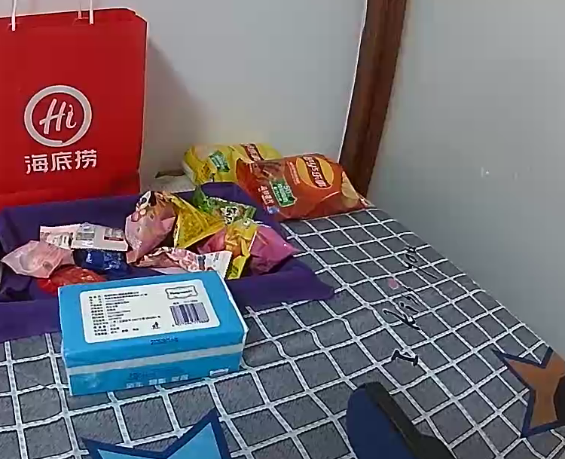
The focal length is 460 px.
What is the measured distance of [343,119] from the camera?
929 millimetres

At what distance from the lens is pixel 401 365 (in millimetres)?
461

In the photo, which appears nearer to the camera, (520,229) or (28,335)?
(28,335)

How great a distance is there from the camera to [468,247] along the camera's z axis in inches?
30.68

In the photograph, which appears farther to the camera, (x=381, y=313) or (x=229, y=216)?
(x=229, y=216)

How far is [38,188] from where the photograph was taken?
550mm

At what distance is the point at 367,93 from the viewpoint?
2.883ft

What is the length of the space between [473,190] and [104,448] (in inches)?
26.94

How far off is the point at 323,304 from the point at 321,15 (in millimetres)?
526

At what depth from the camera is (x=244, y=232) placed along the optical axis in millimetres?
513

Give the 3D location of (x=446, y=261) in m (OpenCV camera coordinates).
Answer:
(0.249, 0.043, 0.667)

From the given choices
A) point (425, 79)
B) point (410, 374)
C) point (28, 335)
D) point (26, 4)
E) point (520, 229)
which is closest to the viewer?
point (28, 335)

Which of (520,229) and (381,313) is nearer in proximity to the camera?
(381,313)

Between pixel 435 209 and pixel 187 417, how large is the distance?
62.6cm

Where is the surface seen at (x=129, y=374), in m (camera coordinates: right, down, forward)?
(-0.125, 0.122, 0.361)

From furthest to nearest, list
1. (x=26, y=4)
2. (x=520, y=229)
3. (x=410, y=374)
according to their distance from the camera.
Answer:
(x=520, y=229) → (x=26, y=4) → (x=410, y=374)

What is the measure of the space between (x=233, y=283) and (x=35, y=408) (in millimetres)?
235

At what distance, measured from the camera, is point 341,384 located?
0.43 metres

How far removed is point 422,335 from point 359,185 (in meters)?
0.52

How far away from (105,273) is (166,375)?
0.17m

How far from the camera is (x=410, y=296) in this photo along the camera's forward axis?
568 mm

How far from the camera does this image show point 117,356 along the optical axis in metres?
0.35

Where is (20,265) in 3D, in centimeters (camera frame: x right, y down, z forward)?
(-28.9, 3.9, 45.5)
